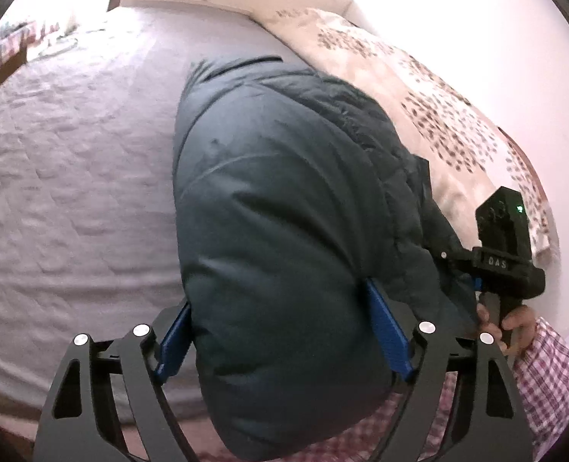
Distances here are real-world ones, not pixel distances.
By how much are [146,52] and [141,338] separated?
0.616 m

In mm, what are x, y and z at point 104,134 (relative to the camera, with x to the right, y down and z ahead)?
(-222, -116, 203)

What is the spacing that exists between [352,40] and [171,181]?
104.8 cm

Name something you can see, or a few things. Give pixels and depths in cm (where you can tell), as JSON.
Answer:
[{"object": "leaf-patterned pillow", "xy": [420, 93], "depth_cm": 61.3}, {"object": "grey quilted bedspread", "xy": [77, 169]}, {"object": "dark puffy jacket", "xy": [283, 207], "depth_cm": 9.6}]

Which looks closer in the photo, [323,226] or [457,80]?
[323,226]

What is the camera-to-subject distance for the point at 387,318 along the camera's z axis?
0.272ft

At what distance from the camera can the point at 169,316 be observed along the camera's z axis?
0.084 meters

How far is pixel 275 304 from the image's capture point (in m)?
0.087

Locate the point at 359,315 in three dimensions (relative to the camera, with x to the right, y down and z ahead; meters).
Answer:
(0.035, 0.040, 0.102)

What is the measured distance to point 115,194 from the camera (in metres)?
0.179

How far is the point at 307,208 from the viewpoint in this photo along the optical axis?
3.92 inches

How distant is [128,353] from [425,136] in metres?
0.724

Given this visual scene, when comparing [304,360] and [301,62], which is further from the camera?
[301,62]

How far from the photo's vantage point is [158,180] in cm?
21.0

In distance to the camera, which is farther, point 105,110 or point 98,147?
point 105,110

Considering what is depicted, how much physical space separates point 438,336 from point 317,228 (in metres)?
0.067

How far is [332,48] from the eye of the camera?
726 mm

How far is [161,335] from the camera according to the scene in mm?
72
